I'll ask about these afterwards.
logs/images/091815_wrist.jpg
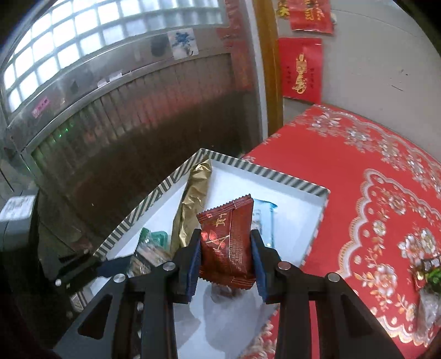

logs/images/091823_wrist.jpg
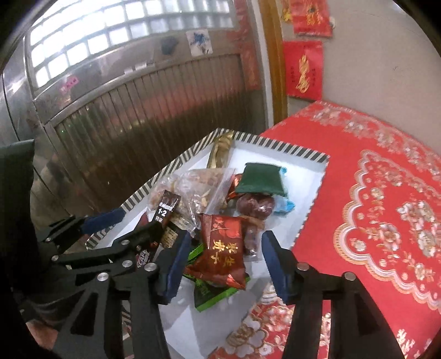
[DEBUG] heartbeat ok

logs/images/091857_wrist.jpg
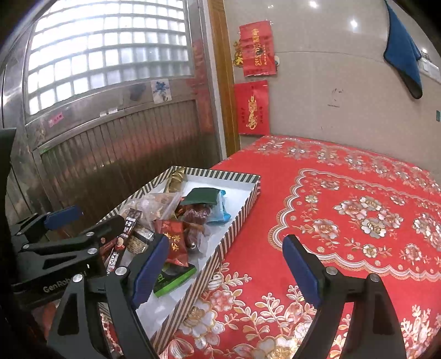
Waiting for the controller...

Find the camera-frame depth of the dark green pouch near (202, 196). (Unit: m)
About 0.263 metres from the camera.
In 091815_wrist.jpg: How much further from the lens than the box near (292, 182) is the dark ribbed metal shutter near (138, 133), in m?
I'd say 0.131 metres.
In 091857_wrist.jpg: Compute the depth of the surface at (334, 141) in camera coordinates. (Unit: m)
That's 0.582 metres.
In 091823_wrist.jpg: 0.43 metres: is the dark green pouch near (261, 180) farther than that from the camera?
no
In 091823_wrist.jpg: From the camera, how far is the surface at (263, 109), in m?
Somewhere near 0.669 metres.
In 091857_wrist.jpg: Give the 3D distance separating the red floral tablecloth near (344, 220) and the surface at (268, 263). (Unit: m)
Best guess: 0.159 metres.
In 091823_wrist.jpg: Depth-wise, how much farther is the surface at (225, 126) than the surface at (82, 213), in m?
Around 0.244 metres, I think.
